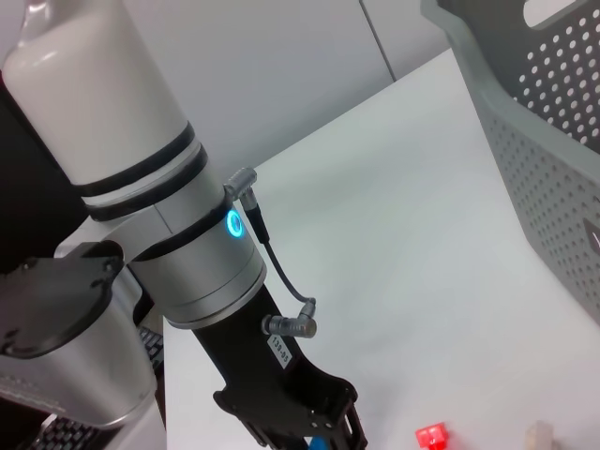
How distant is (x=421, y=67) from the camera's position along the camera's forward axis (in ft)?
2.302

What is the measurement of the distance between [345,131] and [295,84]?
10.4cm

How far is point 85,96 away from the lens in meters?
0.217

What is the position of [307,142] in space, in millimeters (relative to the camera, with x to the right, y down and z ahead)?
(2, -106, 702)

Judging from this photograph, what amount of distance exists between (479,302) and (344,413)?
0.487ft

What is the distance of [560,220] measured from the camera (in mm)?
306

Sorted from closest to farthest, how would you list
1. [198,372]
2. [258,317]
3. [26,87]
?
[26,87], [258,317], [198,372]

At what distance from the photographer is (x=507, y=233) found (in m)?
0.429

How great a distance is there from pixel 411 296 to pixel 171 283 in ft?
0.728

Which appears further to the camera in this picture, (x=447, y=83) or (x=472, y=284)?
(x=447, y=83)

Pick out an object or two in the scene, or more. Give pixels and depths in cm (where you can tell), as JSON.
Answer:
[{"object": "pale block", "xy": [538, 435], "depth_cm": 30.3}, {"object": "small red block", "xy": [428, 437]}]

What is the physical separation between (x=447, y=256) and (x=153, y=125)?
10.99 inches

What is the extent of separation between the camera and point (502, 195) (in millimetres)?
462

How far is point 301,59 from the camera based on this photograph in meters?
0.710

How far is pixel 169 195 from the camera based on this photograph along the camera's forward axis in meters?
0.241

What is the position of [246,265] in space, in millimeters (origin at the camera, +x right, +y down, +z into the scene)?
(-29, 18, 275)

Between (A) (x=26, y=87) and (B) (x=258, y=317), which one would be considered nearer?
(A) (x=26, y=87)

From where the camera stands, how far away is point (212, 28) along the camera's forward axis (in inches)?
26.31
